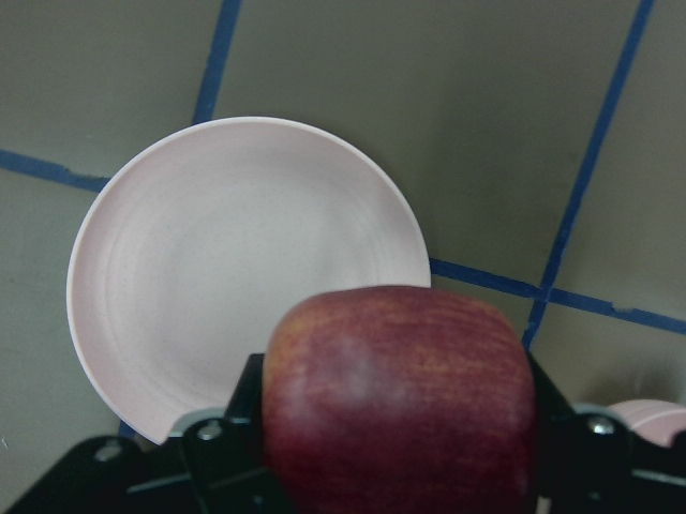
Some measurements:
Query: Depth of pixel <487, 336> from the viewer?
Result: 12.5 cm
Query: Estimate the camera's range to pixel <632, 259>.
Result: 34.5 cm
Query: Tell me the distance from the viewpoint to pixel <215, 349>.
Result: 29.9 cm
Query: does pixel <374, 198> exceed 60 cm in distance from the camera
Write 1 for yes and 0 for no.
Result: 0
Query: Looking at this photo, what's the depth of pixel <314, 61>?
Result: 28.7 cm
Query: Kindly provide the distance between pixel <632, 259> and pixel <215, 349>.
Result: 28.4 cm
